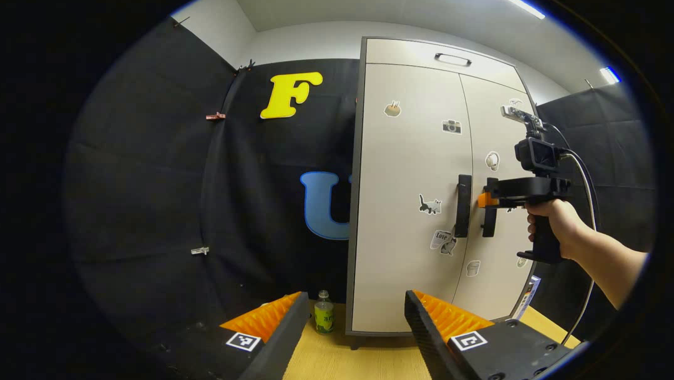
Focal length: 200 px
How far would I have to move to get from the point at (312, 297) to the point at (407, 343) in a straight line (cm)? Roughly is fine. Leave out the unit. 53
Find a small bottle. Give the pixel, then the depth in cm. (324, 314), 55 centimeters
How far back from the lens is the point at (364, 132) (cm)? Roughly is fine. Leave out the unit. 42
